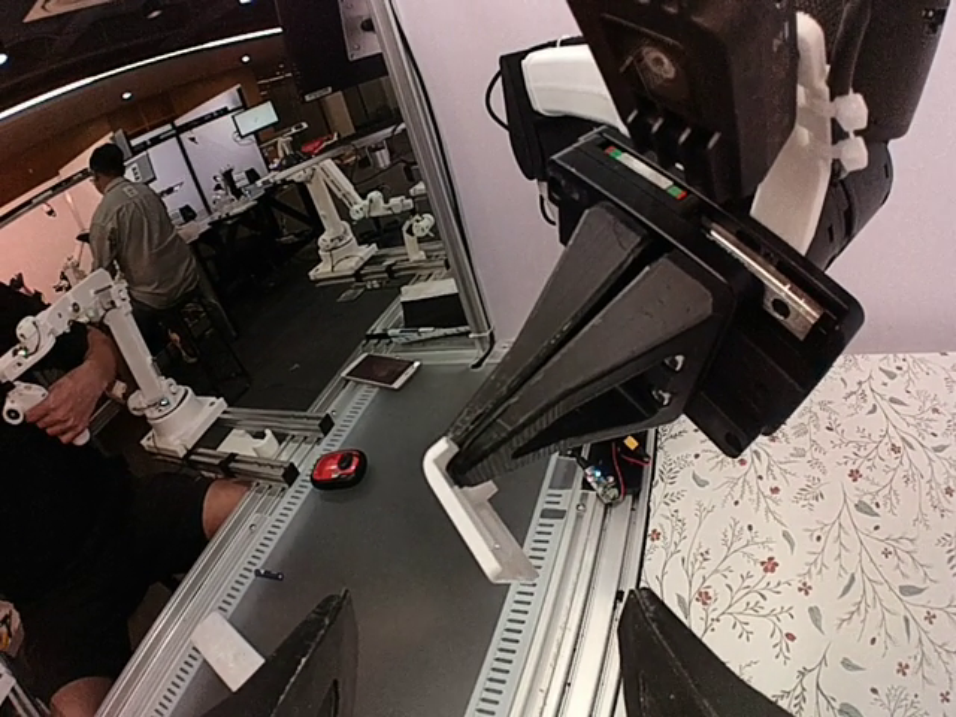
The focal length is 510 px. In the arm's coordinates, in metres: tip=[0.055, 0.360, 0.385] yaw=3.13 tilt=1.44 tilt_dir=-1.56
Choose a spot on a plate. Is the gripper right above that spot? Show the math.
Plate: at (475, 516)
Going straight down, the gripper lands: below the image
Error right in the image ≈ -0.004 m
Error up in the image ≈ 0.034 m
Image right, in the arm's axes = (cos(yaw), sin(yaw)) = (cos(3.13), sin(3.13)) = (-1.000, 0.012)
Image up, in the arm's axes = (-sin(yaw), cos(yaw)) = (-0.012, -1.000)
Move = error right × image right + error up × image up = -0.004 × (-1.000, 0.012) + 0.034 × (-0.012, -1.000) = (0.004, -0.034) m
Target = tip + move = (0.055, 0.360) + (0.004, -0.034) = (0.059, 0.326) m
Length of the move = √(0.004² + (-0.034)²) = 0.034 m
Lined up (within 0.02 m)? 0.034 ≥ 0.02, so no
